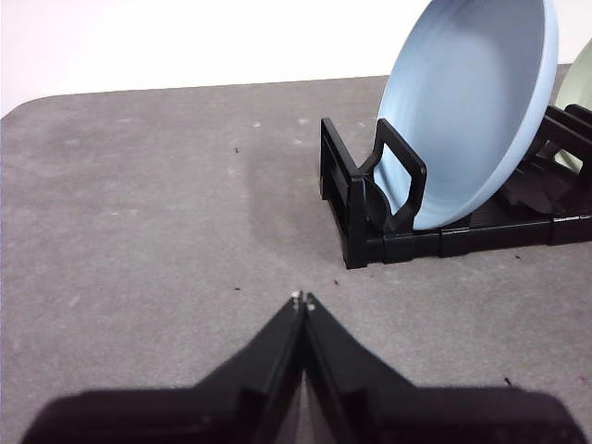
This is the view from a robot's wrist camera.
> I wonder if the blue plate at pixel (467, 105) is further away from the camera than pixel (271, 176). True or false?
False
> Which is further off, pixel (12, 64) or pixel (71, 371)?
Pixel (12, 64)
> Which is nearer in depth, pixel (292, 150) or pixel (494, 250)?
Pixel (494, 250)
